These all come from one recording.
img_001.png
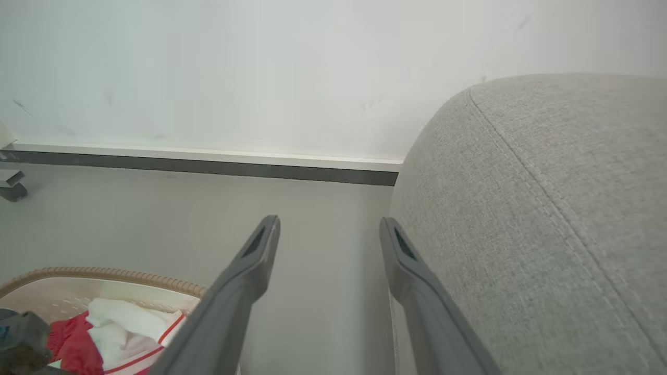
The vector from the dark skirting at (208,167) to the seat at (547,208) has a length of 67 cm.
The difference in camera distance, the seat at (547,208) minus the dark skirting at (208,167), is -51 cm.
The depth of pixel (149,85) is 51 cm.
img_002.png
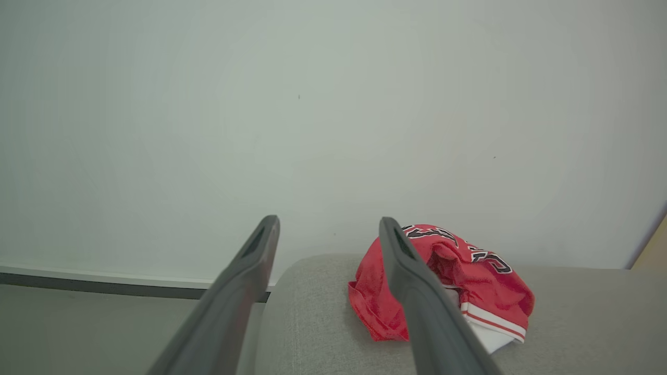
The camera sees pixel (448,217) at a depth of 76 cm.
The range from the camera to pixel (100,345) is 56 cm.
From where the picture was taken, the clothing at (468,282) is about 29 cm away.
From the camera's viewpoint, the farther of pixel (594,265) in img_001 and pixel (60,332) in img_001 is pixel (60,332) in img_001.
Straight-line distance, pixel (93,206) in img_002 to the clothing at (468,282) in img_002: 81 cm.
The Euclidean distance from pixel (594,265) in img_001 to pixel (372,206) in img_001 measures 48 cm.
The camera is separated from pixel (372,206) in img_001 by 58 cm.
